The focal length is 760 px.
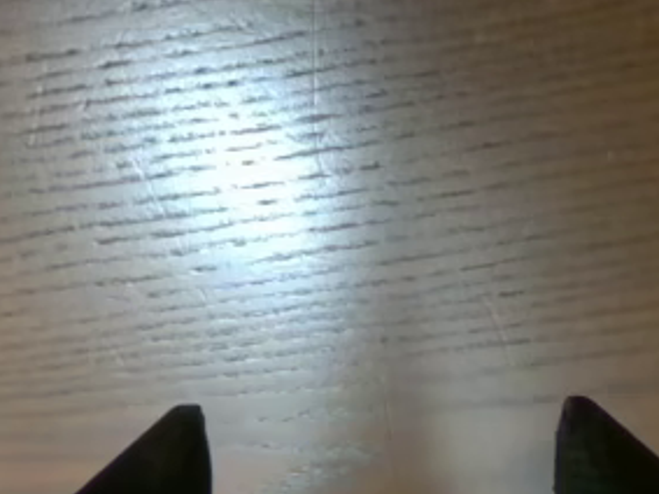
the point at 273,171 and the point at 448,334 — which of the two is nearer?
the point at 273,171

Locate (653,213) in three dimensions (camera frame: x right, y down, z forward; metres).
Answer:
(0.073, -0.008, 0.166)

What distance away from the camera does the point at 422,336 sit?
191mm

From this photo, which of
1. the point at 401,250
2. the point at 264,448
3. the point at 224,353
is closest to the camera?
the point at 401,250

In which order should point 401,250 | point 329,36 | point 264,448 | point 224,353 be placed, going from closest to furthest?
1. point 329,36
2. point 401,250
3. point 224,353
4. point 264,448

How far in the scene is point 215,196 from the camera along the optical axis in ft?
0.548

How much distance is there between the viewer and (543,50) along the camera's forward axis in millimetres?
143

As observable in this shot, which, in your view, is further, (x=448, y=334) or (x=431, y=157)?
(x=448, y=334)

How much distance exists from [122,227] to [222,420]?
0.068 metres

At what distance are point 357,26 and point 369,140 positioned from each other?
0.025 meters

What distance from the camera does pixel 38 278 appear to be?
0.183 m

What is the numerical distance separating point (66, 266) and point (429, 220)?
0.085 meters

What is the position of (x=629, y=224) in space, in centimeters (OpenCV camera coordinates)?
(6.9, -0.5, 16.8)

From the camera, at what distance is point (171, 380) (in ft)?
0.668

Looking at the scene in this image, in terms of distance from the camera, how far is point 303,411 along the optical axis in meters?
0.210

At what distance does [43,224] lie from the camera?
6.81 inches

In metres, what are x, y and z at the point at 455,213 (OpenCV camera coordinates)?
(0.028, -0.008, 0.168)

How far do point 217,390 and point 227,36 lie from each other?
10.0 centimetres

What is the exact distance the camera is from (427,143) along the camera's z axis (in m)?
0.157

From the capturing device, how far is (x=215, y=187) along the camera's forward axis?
165 millimetres

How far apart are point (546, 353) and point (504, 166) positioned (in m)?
0.059

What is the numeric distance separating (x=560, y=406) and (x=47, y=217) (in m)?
0.140

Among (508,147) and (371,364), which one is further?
(371,364)
